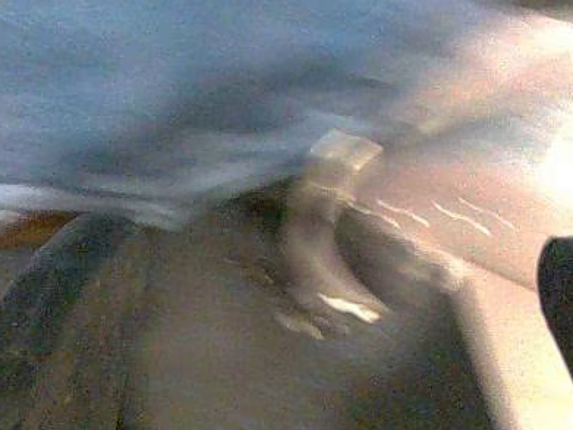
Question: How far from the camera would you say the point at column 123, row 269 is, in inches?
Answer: 3.4 in

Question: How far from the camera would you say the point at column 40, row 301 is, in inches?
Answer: 2.7 in

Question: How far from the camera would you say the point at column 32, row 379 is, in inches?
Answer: 2.5 in

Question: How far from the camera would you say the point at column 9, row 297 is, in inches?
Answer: 2.8 in

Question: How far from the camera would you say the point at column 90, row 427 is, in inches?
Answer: 3.0 in

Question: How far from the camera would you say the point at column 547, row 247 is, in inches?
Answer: 3.9 in

